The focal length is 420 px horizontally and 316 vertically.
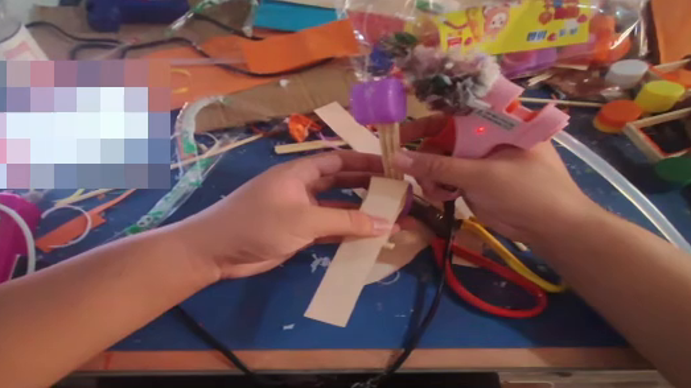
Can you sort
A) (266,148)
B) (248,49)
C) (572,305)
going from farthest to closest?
(248,49), (266,148), (572,305)

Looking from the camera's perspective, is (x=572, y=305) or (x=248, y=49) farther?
(x=248, y=49)

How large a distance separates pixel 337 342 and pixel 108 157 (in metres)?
0.28

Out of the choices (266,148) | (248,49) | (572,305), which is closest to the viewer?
(572,305)

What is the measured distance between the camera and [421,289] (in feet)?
1.02

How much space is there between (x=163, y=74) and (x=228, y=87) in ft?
0.20

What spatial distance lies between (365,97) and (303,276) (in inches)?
6.54

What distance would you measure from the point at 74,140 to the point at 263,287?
0.23 m

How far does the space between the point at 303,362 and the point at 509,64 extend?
415mm

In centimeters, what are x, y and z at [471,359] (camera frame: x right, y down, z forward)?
(8.7, 15.2, 28.1)

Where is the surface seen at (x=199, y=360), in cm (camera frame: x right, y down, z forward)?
(-9.9, 14.8, 25.8)

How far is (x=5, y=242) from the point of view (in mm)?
272

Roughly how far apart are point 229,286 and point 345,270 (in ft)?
0.32

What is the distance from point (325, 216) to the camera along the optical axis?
0.769ft

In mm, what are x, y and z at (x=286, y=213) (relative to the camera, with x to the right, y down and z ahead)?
(-33, 14, 228)

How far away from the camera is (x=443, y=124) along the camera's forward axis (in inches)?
11.33

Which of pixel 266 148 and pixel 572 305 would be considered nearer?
pixel 572 305

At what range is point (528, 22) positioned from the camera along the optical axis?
43.5 cm

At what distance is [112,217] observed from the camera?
325 mm

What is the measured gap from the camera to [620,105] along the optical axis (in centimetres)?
43.2

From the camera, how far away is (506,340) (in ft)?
0.95

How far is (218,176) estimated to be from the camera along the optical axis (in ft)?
1.22
